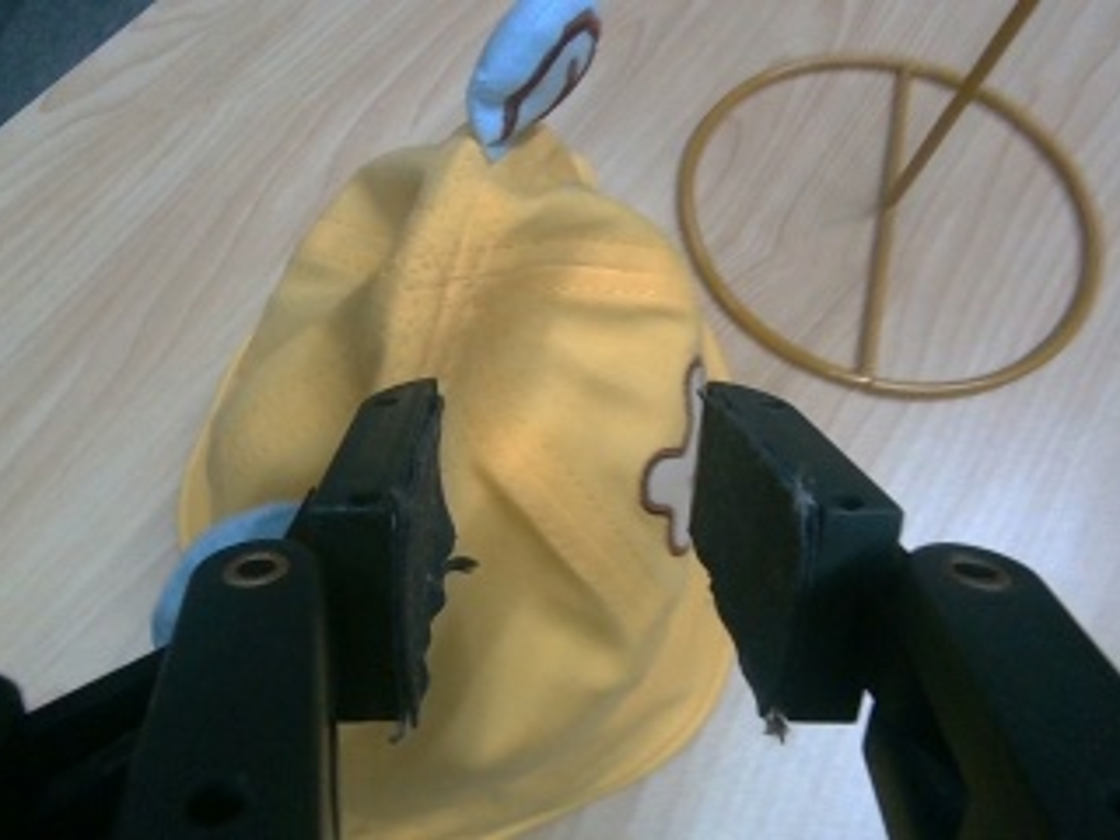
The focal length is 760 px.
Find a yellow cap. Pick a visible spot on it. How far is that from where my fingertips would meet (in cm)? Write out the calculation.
Where the fingertips would meet: at (565, 471), depth ≈ 11.4 cm
Yellow cap: at (481, 278), depth ≈ 15.5 cm
Forward = object depth − fingertip depth = 15.5 − 11.4 = 4.1 cm
Right of the fingertips ≈ -1.4 cm
Down from the fingertips ≈ -3.7 cm
Straight-line distance = √(forward² + right² + down²) = √(4.1² + (-1.4)² + (-3.7)²) = 5.7 cm
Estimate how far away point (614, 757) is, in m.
0.21
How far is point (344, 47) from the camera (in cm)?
34.1
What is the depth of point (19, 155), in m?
0.32
